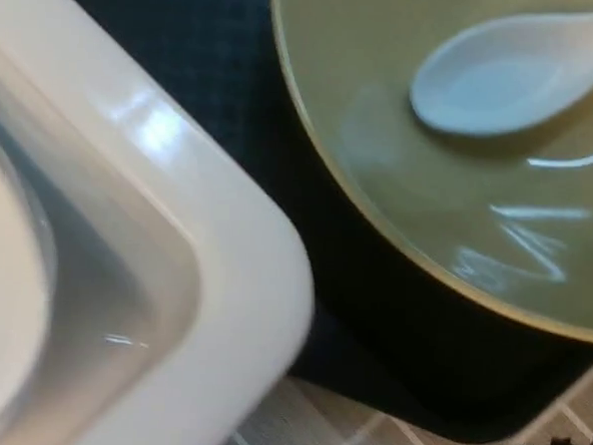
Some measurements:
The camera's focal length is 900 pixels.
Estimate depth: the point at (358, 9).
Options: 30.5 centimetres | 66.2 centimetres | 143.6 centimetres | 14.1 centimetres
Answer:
30.5 centimetres
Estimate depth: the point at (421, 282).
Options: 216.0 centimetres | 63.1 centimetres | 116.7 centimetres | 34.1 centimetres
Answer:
34.1 centimetres
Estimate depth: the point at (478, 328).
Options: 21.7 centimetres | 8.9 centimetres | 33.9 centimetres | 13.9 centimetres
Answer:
33.9 centimetres
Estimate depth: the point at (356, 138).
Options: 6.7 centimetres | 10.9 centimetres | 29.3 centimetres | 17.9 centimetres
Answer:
29.3 centimetres
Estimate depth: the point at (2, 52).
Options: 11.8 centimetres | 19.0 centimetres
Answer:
19.0 centimetres
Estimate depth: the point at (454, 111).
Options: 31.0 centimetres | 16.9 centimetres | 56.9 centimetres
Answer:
31.0 centimetres
